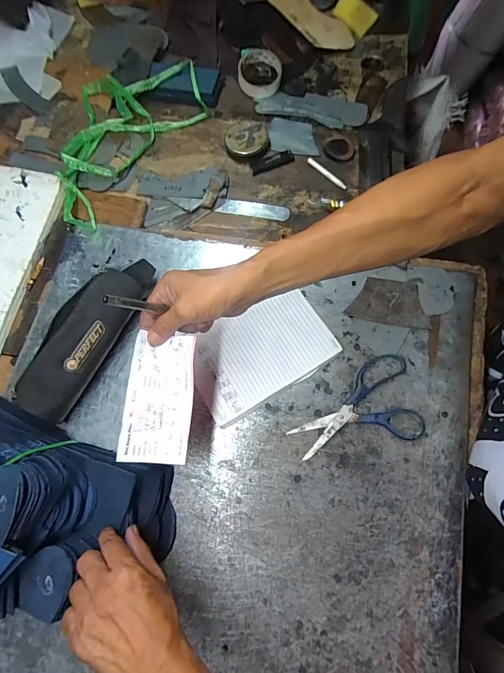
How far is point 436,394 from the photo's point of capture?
1.482 feet

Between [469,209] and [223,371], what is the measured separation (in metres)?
0.33

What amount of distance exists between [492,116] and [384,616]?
6.290 ft

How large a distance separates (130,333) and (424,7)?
0.92 metres

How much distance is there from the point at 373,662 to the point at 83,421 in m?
0.45

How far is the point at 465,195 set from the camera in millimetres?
307

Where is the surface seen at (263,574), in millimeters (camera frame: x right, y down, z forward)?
(14, 282, 411)

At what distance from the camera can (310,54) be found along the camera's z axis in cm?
70.6

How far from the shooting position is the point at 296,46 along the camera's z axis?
0.70m

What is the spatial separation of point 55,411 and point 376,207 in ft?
1.44

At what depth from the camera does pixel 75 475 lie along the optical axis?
0.39 metres

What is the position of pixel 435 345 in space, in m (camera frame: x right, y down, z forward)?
(0.248, 0.013, 0.469)

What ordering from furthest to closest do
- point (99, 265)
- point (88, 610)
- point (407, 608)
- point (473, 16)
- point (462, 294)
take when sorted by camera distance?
point (473, 16)
point (99, 265)
point (462, 294)
point (407, 608)
point (88, 610)

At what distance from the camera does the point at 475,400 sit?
0.45 meters

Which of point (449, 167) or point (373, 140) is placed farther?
point (373, 140)

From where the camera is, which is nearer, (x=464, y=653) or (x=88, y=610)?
(x=88, y=610)

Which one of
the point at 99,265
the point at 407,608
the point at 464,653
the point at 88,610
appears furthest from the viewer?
the point at 464,653

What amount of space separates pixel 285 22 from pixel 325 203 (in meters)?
0.43

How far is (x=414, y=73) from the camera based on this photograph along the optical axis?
0.82 metres

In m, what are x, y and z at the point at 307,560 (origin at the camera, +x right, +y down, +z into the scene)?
(0.066, 0.267, 0.412)

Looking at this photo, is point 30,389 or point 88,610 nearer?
point 88,610

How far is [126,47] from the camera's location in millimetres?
721

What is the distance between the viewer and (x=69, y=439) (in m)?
0.45
